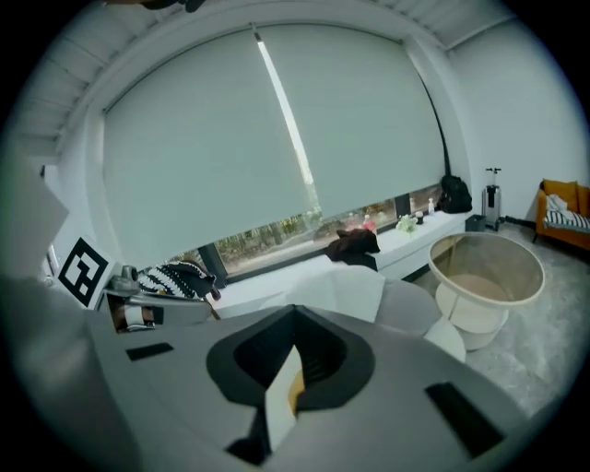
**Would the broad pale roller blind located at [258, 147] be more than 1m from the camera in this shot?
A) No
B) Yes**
A)

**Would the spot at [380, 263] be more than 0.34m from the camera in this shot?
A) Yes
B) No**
A)

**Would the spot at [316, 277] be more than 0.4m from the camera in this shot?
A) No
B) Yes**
B)

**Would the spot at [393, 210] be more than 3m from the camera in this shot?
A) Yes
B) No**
B)

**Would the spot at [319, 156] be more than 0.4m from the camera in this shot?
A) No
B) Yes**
B)

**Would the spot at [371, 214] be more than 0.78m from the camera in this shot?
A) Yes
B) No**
A)

